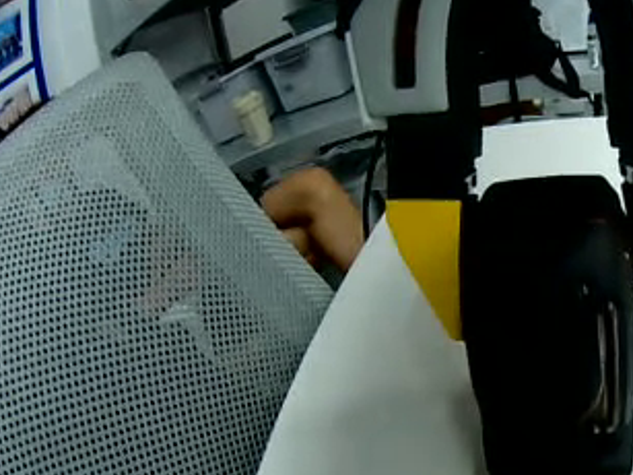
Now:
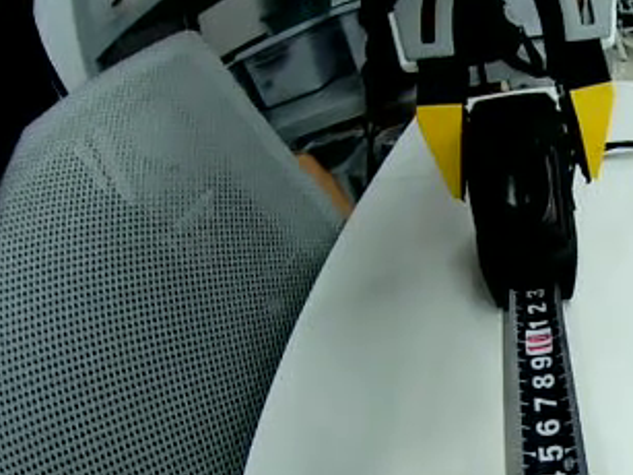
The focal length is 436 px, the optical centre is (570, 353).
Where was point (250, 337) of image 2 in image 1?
[207, 464]
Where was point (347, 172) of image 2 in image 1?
[365, 186]
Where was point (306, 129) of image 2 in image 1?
[328, 137]
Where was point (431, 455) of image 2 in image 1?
out of view
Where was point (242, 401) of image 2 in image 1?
out of view
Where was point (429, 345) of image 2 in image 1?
out of view
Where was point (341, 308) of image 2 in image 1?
[311, 448]
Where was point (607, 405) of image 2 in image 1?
out of view
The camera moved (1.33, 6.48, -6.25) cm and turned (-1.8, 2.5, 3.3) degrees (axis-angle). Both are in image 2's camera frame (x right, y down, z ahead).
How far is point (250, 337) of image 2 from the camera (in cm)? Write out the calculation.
Match in image 1: (207, 464)
Lens distortion: too large to triangulate
Depth by eye ≈ 20.0 cm
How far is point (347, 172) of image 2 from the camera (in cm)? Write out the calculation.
Match in image 1: (365, 186)
Lens distortion: too large to triangulate
Depth by eye ≈ 112.8 cm
